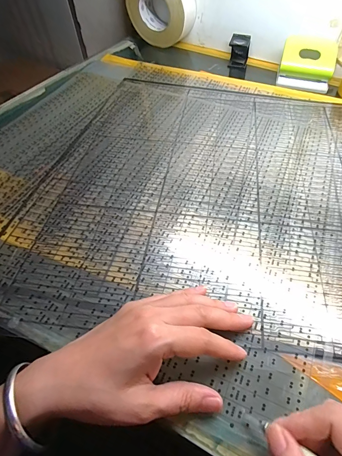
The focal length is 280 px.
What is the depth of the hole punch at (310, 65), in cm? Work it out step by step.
Endpoints: (281, 58), (335, 68)
True size ~ 10.6 cm
Size in the image = sqrt((335 - 281)**2 + (68 - 58)**2) = 55 px
Depth = focal length * true size / size in the image = 280 * 10.6 / 55 = 54.0 cm
